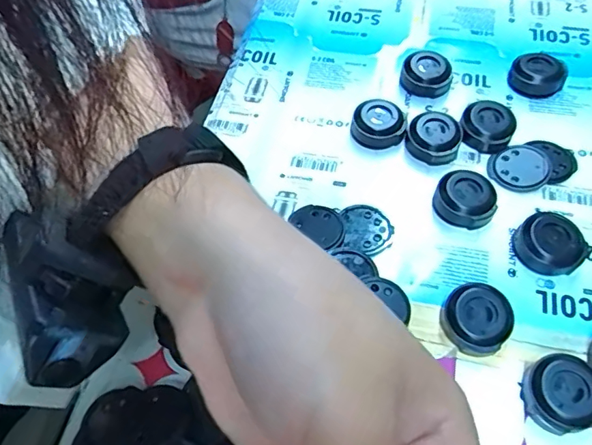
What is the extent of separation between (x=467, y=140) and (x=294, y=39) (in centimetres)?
13.9

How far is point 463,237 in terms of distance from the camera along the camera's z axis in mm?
254

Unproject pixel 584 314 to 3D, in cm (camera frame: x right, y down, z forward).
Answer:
(13.4, 4.3, 23.2)

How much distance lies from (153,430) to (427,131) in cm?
20.3

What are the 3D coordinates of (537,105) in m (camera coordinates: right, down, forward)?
(0.146, -0.071, 0.302)

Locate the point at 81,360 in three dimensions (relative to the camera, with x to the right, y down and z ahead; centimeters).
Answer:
(-7.2, 4.6, 16.8)

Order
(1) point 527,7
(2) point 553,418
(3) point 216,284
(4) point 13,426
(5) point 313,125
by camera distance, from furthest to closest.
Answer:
(1) point 527,7 > (5) point 313,125 > (4) point 13,426 > (2) point 553,418 > (3) point 216,284

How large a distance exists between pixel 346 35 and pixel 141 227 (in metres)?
0.24

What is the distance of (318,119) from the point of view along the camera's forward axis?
0.993ft

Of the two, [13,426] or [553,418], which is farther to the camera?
[13,426]

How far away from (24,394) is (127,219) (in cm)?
9.4

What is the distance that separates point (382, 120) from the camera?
28.6cm

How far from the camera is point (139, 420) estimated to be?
8.15 inches

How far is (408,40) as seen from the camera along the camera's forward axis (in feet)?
1.09

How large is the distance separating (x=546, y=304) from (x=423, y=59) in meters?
0.16

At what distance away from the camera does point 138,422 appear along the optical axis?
8.14 inches

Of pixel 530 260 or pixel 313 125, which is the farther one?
pixel 313 125

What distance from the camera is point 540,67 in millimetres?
298

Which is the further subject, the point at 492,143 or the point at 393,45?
the point at 393,45

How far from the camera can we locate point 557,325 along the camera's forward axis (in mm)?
228

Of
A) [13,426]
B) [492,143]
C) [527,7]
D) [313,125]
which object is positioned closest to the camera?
[13,426]

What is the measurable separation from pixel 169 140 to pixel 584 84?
0.27 meters

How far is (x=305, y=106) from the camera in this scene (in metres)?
0.31
